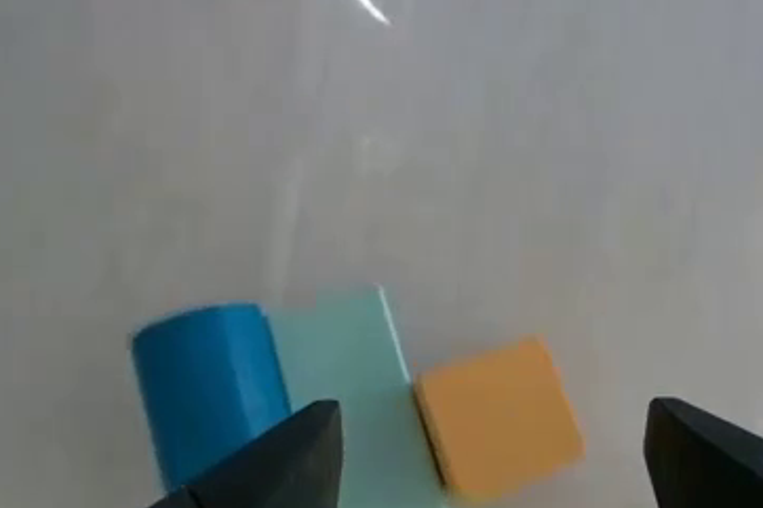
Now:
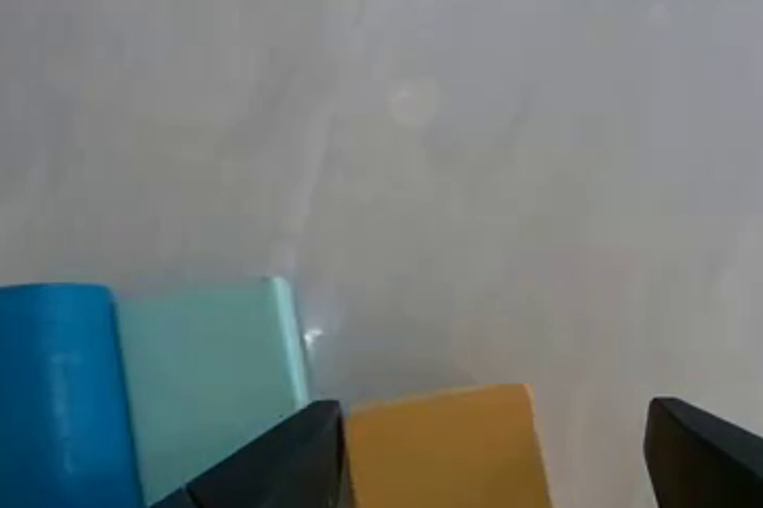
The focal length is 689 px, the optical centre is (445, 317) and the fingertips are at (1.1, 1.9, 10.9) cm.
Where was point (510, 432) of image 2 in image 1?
[535, 371]
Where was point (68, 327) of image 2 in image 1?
[236, 339]
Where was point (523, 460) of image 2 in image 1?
[548, 389]
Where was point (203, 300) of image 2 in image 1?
[327, 309]
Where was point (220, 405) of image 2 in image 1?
[346, 384]
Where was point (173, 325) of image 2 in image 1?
[307, 330]
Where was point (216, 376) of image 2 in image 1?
[342, 365]
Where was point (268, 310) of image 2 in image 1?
[375, 311]
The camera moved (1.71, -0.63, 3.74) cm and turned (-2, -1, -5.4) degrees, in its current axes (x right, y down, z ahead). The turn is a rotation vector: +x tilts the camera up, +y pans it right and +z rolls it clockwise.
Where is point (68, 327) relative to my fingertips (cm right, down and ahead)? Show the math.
Match in image 1: (236, 339)
Lens distortion: small
With the camera's turn undone = (236, 339) rotated by (2, 1, 5.4) degrees = (249, 296)
Disparity in x = 249 - 68 = 181 px
Pixels from centre = 249 - 445 = -196 px
Depth = (focal length × move right - pixels from centre × move ahead) / disparity = (689 × 1.71 - (-196) × 3.74) / 181 = (1178.19 - (-733.04)) / 181 = 1911.23 / 181 = 10.6 cm
Right of the camera = (x - centre x) × depth / focal length = (68 - 445) × 10.6 / 689 = -5.8 cm
Down from the camera = (y - centre y) × depth / focal length = (327 - 317) × 10.6 / 689 = 0.2 cm
Offset = (right, down, depth) - fingertips = (-5.8, 0.2, 10.6) - (1.1, 1.9, 10.9) = (-6.9, -1.7, -0.3) cm
Is that point where the fingertips would close? no
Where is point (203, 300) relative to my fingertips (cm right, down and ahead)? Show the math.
Match in image 1: (327, 309)
Lens distortion: small
With the camera's turn undone = (327, 309) rotated by (2, 1, 5.4) degrees = (342, 275)
Disparity in x = 342 - 203 = 139 px
Pixels from centre = 342 - 445 = -103 px
Depth = (focal length × move right - pixels from centre × move ahead) / disparity = (689 × 1.71 - (-103) × 3.74) / 139 = (1178.19 - (-385.22)) / 139 = 1563.41 / 139 = 11.2 cm
Right of the camera = (x - centre x) × depth / focal length = (203 - 445) × 11.2 / 689 = -3.9 cm
Down from the camera = (y - centre y) × depth / focal length = (300 - 317) × 11.2 / 689 = -0.3 cm
Offset = (right, down, depth) - fingertips = (-3.9, -0.3, 11.2) - (1.1, 1.9, 10.9) = (-5.0, -2.2, 0.3) cm
Is that point where the fingertips would close? no
